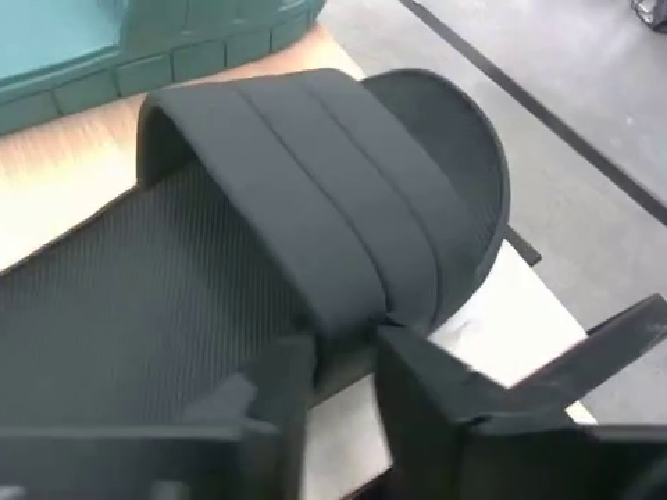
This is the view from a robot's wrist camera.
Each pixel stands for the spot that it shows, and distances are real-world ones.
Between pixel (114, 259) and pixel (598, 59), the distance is 92.4 inches.
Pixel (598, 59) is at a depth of 78.3 inches.
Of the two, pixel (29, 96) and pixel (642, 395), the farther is pixel (642, 395).
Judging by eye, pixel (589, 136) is 68.3 inches from the camera.
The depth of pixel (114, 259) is 5.1 inches.
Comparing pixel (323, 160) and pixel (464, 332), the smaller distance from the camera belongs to pixel (323, 160).
